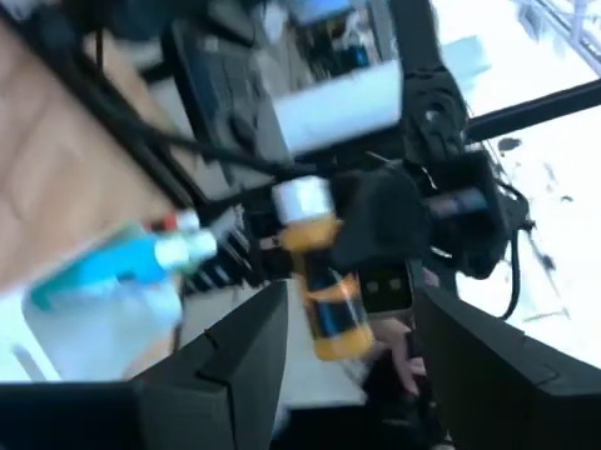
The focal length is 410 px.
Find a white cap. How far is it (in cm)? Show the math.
Pixel: (302, 195)
Edge pixels: (277, 206), (328, 192)
Apparent span = √((328 − 277)² + (206 − 192)²) = 53 px
Real span ≈ 2.9 cm
Distance = focal length × real span ÷ apparent span = 410 × 2.9 ÷ 53 = 22.4 cm
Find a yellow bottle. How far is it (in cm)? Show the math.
Pixel: (329, 288)
Edge pixels: (295, 180), (349, 357)
Apparent span = √((349 − 295)² + (357 − 180)²) = 185 px
Real span ≈ 9.7 cm
Distance = focal length × real span ÷ apparent span = 410 × 9.7 ÷ 185 = 21.5 cm
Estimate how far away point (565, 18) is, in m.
4.054
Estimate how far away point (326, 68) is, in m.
4.212
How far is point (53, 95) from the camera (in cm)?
50.7
